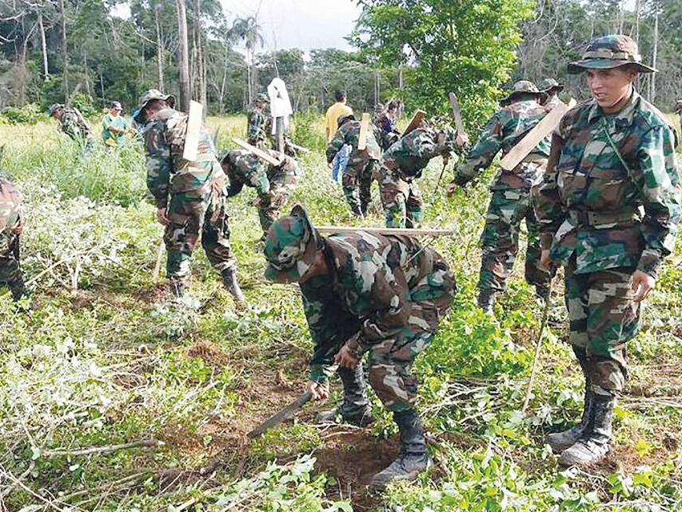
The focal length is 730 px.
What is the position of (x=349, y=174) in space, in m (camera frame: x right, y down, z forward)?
(0.10, -0.88, 7.97)

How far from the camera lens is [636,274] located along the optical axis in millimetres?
2740

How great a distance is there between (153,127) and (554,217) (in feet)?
9.56

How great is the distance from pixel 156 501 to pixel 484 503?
4.33 ft

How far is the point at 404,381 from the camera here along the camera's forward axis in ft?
9.54

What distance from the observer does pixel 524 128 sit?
4.66 m

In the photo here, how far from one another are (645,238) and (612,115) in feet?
1.63

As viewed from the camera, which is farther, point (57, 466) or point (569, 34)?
point (569, 34)

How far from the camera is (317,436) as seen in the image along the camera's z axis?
3.34 meters

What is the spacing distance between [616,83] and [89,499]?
102 inches

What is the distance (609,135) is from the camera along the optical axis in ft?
9.17

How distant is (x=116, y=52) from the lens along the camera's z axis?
3128 cm

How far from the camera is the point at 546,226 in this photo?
3.26 metres

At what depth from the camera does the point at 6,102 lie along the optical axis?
2945cm

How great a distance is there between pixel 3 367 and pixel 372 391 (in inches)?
79.5

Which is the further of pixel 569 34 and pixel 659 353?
pixel 569 34

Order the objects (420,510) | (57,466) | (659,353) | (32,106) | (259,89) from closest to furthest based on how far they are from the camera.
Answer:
(420,510) < (57,466) < (659,353) < (32,106) < (259,89)

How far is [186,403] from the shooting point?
3537mm

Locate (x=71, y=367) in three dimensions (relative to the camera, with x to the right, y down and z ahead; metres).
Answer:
(-1.28, 0.53, 3.51)

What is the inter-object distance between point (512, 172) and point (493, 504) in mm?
2797

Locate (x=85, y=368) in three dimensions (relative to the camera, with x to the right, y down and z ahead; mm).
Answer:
(-1223, 538, 3540)

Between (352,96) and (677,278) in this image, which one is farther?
(352,96)

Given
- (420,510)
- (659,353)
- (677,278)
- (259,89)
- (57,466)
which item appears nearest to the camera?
(420,510)
